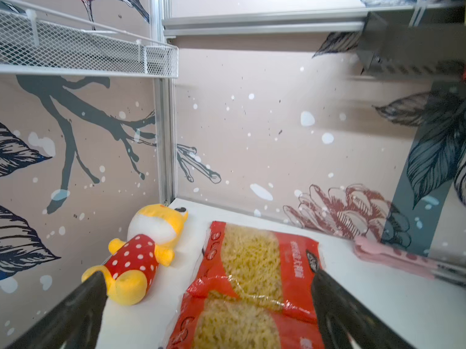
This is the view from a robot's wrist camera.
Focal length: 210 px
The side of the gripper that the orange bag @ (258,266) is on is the right.
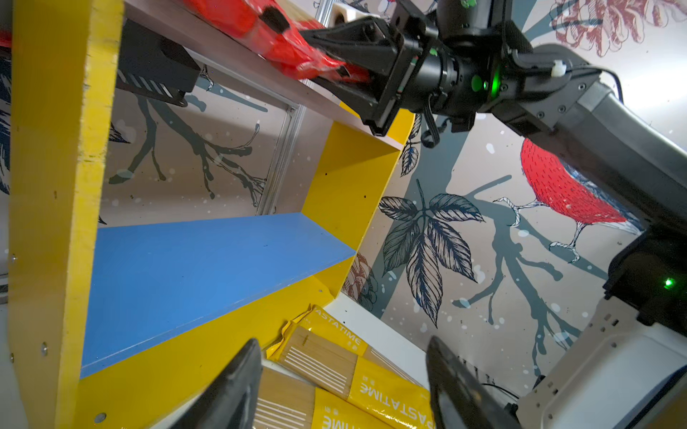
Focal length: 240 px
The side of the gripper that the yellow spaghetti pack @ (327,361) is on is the left.
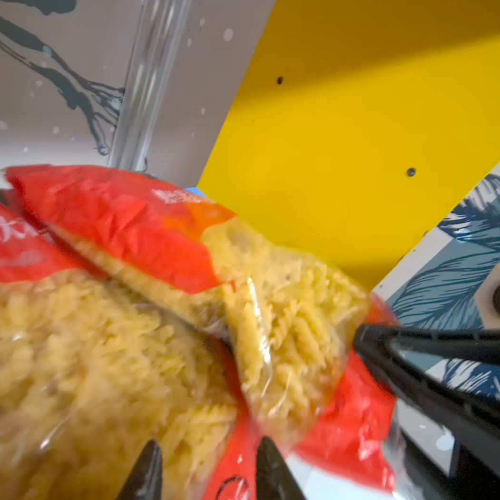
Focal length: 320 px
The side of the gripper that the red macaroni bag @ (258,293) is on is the right.
